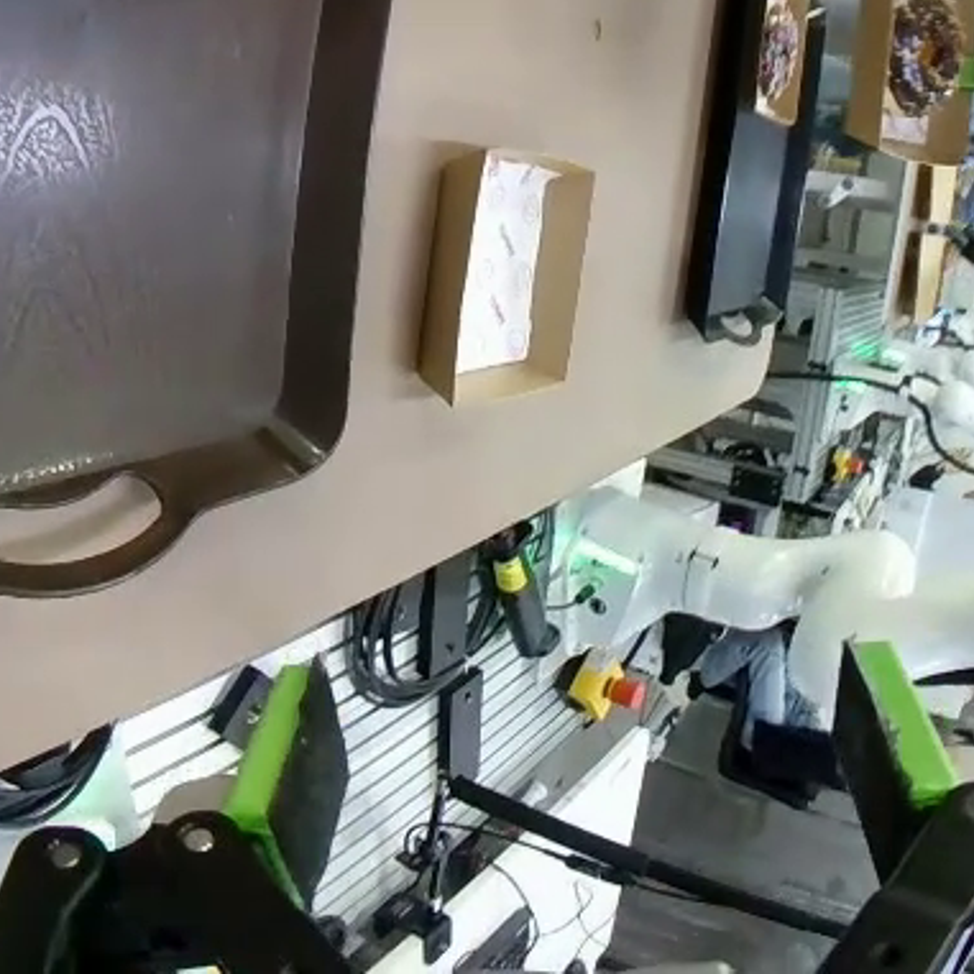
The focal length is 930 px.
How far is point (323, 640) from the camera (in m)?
0.70
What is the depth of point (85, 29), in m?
0.27
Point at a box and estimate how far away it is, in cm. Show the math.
Pixel: (504, 348)
Edges: (490, 399), (521, 150)
Size in the image = √((521 − 490)² + (399 − 150)²) = 251 px
Real size ≈ 15.3 cm
Distance = focal length × real size / size in the image = 930 × 15.3 / 251 = 56.7 cm
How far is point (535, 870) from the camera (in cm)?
102.6
